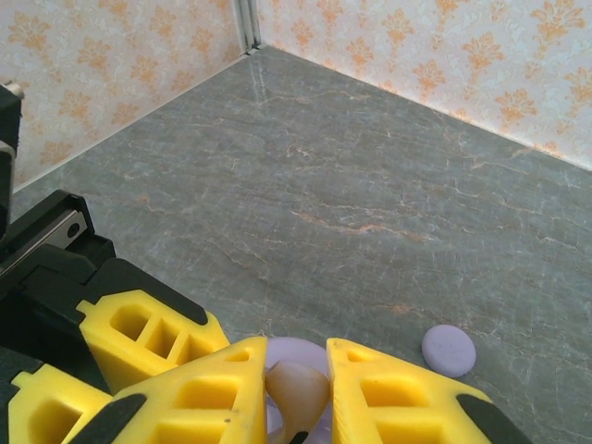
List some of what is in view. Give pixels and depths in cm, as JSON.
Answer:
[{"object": "small lavender disc", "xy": [449, 350], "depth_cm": 34.2}, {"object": "lavender earbud", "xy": [298, 393], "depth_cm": 8.5}]

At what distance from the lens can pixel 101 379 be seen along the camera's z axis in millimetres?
121

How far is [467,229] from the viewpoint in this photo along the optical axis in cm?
45.0

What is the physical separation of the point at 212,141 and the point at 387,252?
1.103 ft

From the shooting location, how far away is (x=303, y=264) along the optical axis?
1.427 ft

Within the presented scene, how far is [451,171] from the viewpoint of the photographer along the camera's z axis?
0.515 m

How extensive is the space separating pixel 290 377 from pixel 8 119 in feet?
0.297

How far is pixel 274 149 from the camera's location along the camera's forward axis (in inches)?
22.37

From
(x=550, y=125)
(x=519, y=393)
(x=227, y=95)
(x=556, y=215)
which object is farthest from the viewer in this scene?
(x=227, y=95)

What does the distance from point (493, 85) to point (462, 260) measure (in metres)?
0.296

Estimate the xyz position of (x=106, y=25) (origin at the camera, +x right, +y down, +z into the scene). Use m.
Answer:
(-0.325, -0.326, 0.604)

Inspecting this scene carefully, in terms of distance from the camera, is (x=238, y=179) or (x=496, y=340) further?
(x=238, y=179)

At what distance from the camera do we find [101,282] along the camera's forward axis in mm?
115

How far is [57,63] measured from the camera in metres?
0.577

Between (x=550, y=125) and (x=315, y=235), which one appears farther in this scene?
(x=550, y=125)

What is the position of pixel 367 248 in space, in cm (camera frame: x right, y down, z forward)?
(8.3, 3.6, 44.3)

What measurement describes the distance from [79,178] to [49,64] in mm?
191

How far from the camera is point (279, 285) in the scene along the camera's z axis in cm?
41.9
